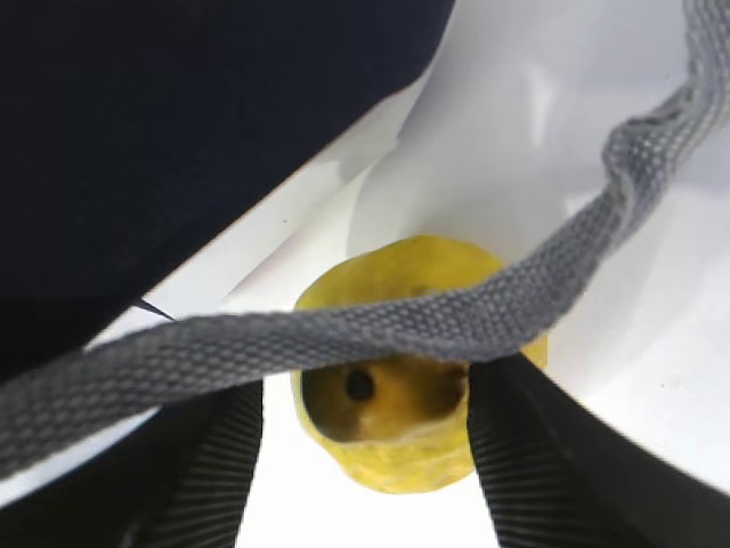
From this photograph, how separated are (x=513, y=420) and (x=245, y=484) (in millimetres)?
52

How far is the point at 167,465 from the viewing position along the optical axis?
73mm

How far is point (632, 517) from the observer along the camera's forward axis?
6.0 centimetres

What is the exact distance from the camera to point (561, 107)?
178mm

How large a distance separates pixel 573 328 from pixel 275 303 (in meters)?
0.117

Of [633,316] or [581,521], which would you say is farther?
[633,316]

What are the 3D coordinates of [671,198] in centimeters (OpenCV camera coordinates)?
(8.9, -1.6, 16.6)

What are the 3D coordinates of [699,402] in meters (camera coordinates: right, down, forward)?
(0.099, 0.044, 0.168)

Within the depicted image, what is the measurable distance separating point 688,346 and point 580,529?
0.125m

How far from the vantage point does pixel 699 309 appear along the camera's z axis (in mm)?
165

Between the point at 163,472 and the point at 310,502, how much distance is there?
182 millimetres

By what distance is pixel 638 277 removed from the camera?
0.172 metres

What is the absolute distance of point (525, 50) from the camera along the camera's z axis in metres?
0.181

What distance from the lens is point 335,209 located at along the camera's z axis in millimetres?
217

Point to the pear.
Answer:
(394, 268)

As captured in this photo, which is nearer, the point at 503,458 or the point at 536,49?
the point at 503,458

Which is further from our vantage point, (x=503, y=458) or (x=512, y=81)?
(x=512, y=81)

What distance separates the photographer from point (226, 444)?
93 mm
